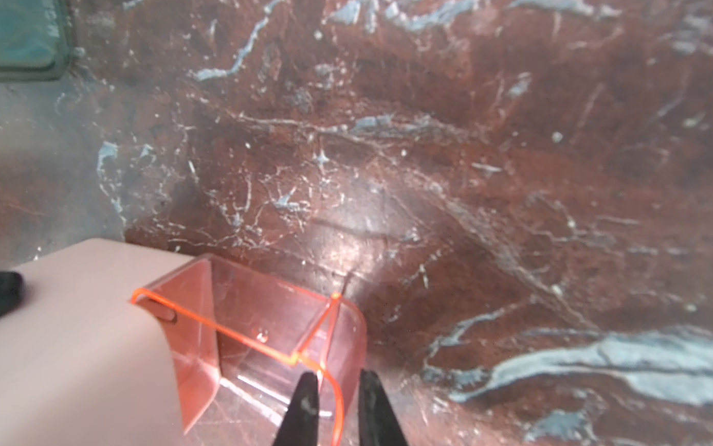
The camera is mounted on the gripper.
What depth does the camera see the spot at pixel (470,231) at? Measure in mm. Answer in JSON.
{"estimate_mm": 92}
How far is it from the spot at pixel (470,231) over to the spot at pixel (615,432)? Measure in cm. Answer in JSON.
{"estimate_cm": 6.0}
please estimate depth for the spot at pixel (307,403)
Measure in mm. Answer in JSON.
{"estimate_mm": 83}
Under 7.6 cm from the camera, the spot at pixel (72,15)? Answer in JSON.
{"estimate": false}
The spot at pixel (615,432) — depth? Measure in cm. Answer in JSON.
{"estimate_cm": 9.7}
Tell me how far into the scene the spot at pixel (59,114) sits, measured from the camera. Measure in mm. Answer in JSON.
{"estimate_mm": 124}
